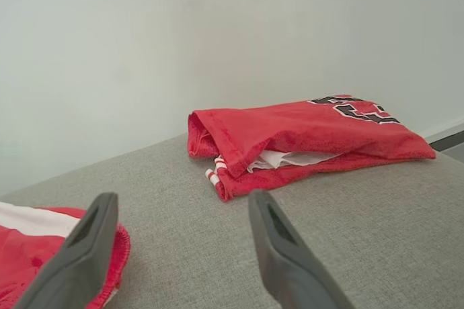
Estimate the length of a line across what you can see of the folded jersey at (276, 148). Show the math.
Real size ≈ 22.1 cm
Endpoints: (193, 158), (416, 134)
Size in pixels = sqrt((416 - 193)^2 + (158 - 134)^2) = 224 px
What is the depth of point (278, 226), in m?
0.094
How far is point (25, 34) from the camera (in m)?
0.510
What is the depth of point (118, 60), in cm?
56.0
